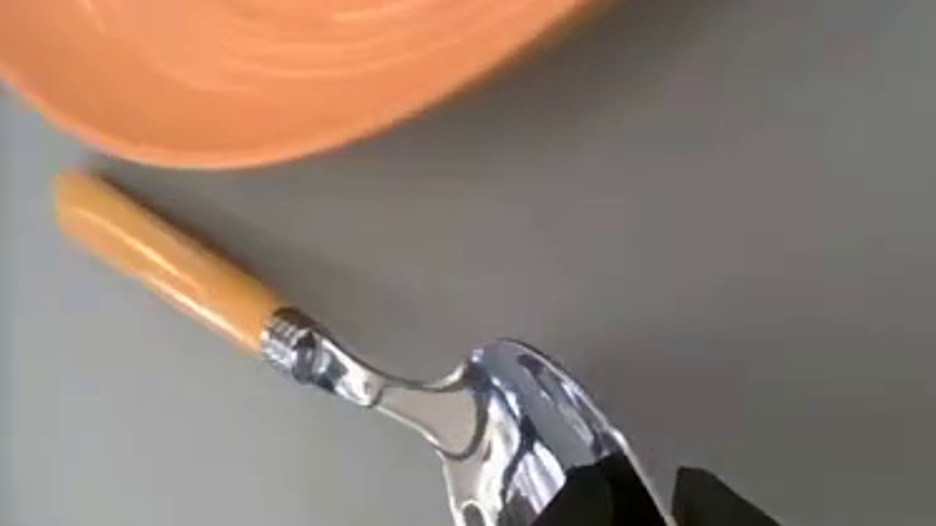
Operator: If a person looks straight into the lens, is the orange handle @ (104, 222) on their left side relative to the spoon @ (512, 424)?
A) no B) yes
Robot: A
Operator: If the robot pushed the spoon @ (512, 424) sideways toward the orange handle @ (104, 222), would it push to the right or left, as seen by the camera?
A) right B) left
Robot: B
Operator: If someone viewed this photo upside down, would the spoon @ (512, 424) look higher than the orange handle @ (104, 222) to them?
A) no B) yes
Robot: B
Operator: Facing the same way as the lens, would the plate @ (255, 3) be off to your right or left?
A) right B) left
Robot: B
